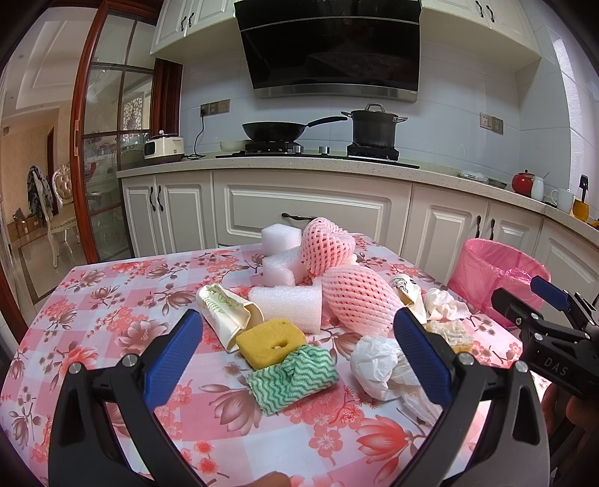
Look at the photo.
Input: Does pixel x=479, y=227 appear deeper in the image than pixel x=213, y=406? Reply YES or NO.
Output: YES
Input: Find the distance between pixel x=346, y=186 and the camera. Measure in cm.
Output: About 72 cm
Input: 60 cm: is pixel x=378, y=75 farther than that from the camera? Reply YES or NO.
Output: YES
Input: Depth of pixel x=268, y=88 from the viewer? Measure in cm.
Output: About 108 cm
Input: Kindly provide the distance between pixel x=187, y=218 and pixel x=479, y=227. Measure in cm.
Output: About 120 cm
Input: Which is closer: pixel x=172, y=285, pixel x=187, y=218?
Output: Pixel x=172, y=285
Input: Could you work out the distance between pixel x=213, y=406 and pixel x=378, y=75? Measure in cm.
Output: About 130 cm
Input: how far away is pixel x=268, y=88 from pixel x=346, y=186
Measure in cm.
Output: About 85 cm
